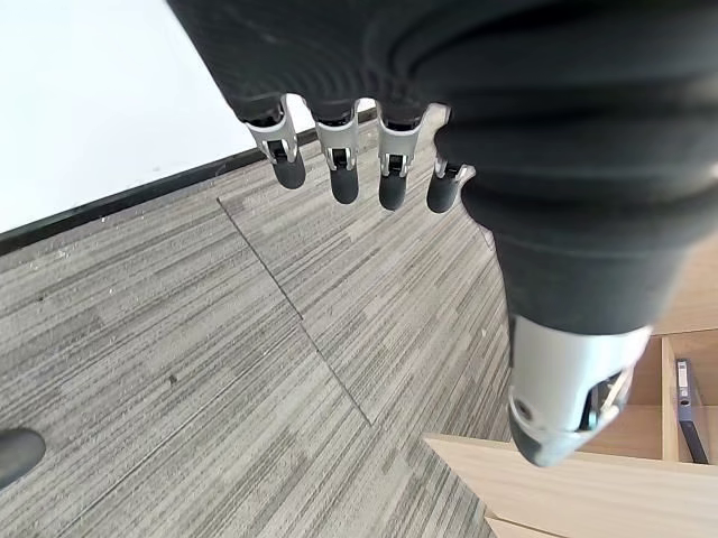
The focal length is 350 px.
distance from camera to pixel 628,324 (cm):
6.5
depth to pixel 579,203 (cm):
5.7
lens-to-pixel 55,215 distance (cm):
50.3
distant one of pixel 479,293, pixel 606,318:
pixel 479,293
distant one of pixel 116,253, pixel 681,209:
pixel 116,253
